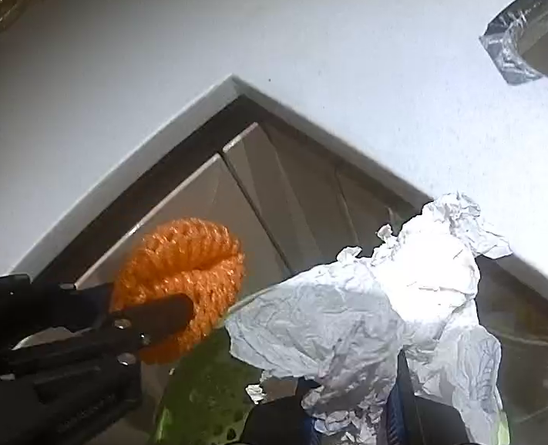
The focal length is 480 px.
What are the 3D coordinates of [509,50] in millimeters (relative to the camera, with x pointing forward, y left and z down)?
(239, -133, -103)

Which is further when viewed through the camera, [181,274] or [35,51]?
[35,51]

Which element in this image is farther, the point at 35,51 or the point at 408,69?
the point at 35,51

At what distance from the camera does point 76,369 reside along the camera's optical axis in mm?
146

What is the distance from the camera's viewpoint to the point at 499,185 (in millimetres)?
193

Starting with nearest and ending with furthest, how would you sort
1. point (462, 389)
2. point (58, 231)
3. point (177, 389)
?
point (462, 389) → point (58, 231) → point (177, 389)

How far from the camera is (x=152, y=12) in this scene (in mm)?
405

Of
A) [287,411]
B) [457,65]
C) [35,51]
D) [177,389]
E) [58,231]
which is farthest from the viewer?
[35,51]

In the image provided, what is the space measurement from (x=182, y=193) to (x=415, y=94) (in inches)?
7.06

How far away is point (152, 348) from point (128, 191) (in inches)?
5.27

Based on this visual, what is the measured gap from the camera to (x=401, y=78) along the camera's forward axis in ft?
0.82

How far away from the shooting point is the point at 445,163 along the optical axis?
0.683 feet

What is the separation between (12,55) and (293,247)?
42.0cm

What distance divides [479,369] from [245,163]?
268 millimetres

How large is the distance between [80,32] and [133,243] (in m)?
0.26

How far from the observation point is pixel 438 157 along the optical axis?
211 mm

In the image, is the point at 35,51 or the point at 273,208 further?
the point at 35,51

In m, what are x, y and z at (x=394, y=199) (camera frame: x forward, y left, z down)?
(0.240, -0.062, -0.012)

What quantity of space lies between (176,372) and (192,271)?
6.62 inches

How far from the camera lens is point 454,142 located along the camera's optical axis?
21.3 centimetres

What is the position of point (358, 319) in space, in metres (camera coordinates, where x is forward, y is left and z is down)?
(0.122, -0.022, 0.026)

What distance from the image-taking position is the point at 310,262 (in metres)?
0.49

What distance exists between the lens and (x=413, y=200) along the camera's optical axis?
0.22 m
